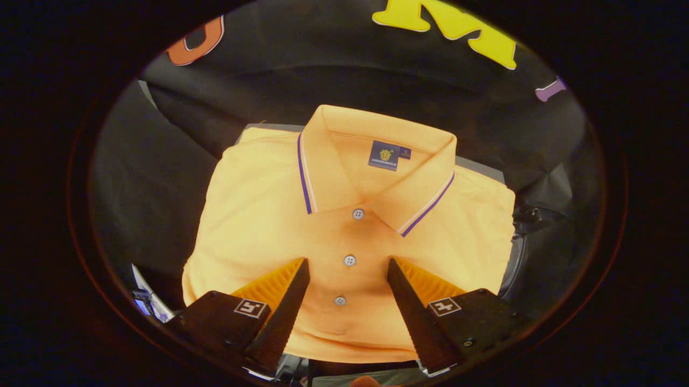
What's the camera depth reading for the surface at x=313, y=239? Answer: 5.3 in from the camera.
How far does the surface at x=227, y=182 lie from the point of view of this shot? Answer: About 5.8 in from the camera.
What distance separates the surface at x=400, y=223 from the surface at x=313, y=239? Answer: Just about 2.9 in.
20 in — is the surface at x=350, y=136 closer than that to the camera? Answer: yes
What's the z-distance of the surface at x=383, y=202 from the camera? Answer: Estimated at 5.7 in.
